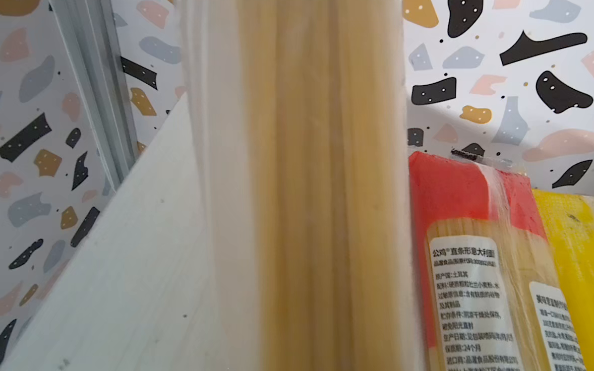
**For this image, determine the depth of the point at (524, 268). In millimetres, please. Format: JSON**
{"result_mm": 157}

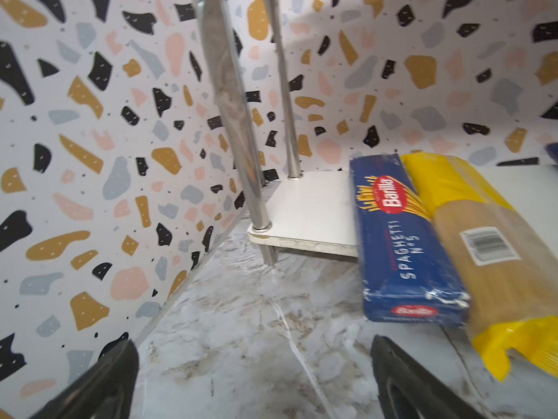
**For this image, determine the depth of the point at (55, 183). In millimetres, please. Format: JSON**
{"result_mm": 262}

